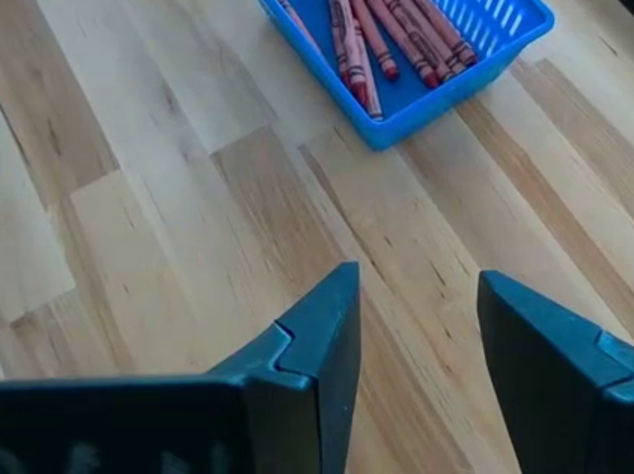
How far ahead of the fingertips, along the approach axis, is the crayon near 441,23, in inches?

Looks like 8.6 inches.

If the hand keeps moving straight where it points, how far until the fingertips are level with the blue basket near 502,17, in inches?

About 7.6 inches along the axis.

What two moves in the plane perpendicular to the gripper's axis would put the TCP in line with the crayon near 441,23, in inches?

The move is 0.9 inches to the right and 2.1 inches up.

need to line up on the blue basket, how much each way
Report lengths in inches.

Needs 2.1 inches to the right and 2.3 inches up to point at the blue basket.

